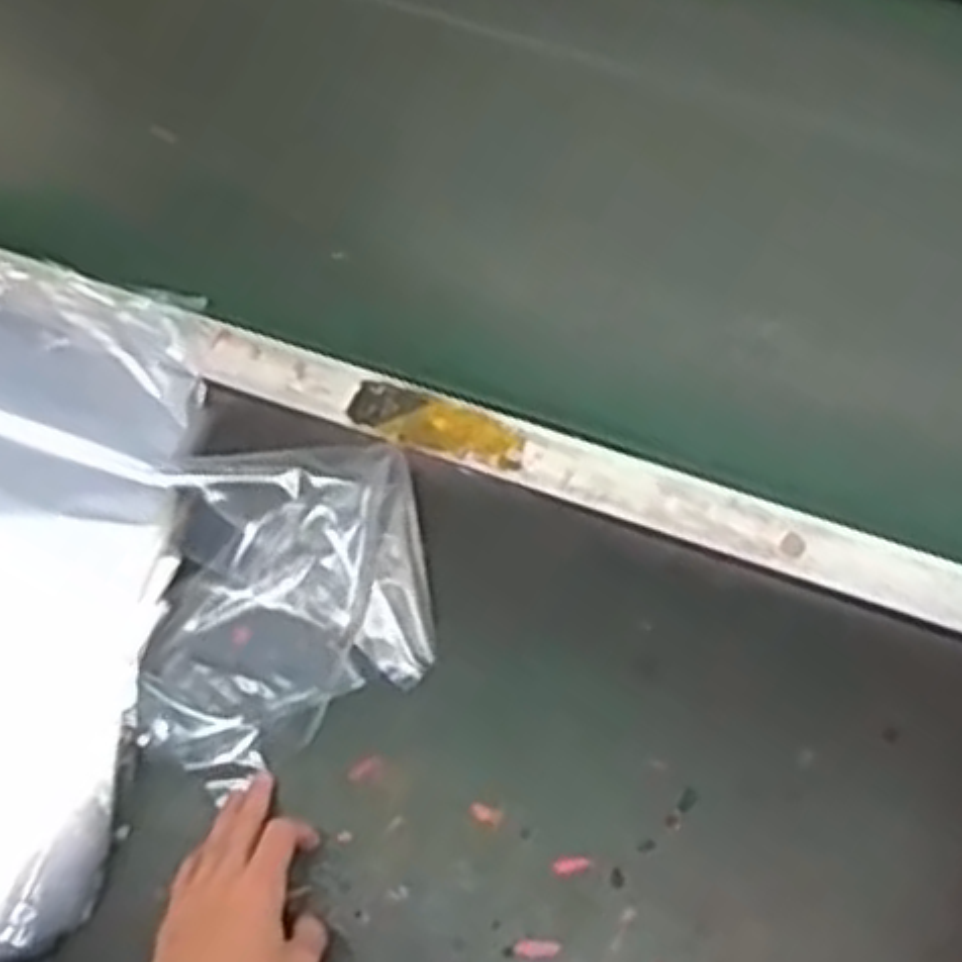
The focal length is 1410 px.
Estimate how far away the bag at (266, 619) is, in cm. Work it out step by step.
Opposite edges: (220, 456), (220, 793)
True size ≈ 19.2 cm
Apparent size = 793 - 456 = 337 px
Depth = focal length * true size / apparent size = 1410 * 19.2 / 337 = 80.3 cm
